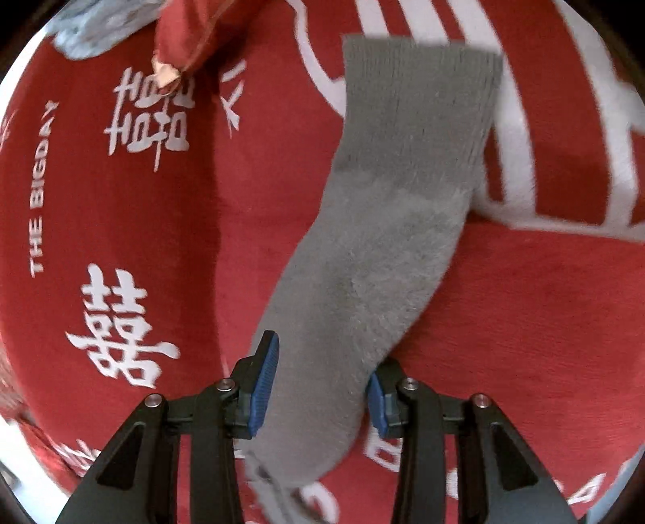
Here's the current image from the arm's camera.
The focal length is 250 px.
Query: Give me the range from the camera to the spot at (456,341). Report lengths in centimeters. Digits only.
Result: 11.1
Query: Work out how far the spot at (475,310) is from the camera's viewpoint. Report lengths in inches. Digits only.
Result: 4.1
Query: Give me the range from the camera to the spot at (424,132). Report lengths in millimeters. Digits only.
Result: 85
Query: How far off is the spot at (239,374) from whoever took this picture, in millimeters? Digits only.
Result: 86
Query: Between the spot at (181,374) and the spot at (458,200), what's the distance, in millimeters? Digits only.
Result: 387
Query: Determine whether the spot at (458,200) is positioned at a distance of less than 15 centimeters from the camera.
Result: Yes
